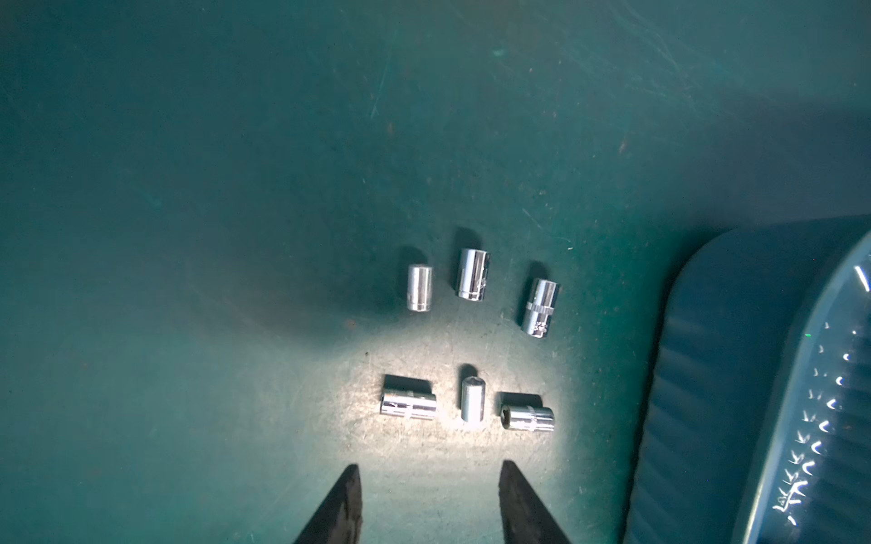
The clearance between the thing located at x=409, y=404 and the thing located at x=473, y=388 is 1.3 cm.
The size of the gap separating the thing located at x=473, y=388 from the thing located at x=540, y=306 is 3.0 cm.
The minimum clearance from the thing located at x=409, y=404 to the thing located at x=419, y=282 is 3.6 cm.
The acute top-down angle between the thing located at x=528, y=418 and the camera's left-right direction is 7 degrees.
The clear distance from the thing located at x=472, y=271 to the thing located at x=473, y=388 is 3.8 cm.
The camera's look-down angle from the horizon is 76 degrees.
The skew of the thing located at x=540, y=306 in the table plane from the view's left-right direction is 75 degrees.
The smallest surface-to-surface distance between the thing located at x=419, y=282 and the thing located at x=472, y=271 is 1.2 cm.
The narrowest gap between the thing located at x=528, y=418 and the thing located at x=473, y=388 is 1.3 cm.
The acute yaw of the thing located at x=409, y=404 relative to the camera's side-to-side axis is 11 degrees.
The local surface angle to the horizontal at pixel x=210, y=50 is 0 degrees.
